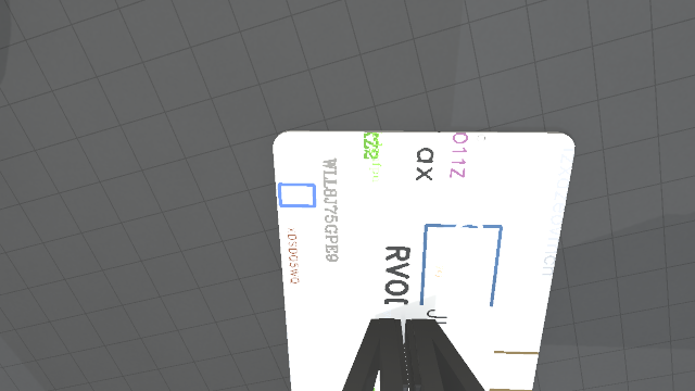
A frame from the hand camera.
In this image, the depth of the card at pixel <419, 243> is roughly 10 centimeters.
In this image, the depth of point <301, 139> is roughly 9 centimeters.
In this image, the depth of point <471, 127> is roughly 9 centimeters.
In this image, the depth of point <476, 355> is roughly 11 centimeters.
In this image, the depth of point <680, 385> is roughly 11 centimeters.
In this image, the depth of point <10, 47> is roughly 9 centimeters.
